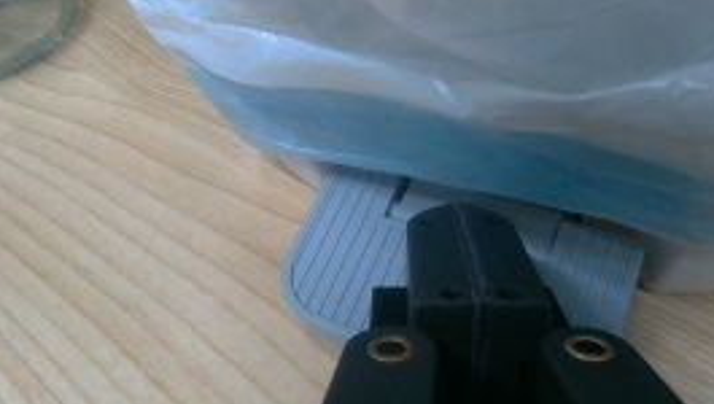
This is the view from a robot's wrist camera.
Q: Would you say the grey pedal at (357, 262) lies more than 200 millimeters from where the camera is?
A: no
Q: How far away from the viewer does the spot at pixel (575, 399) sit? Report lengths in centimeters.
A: ~6.1 centimeters
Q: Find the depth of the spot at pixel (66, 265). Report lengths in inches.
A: ~6.1 inches
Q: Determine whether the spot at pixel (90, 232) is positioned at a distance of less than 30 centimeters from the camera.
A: yes
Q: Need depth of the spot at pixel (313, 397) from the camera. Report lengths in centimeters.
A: ~12.3 centimeters
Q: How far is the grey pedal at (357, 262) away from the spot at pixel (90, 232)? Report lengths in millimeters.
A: ~92 millimeters
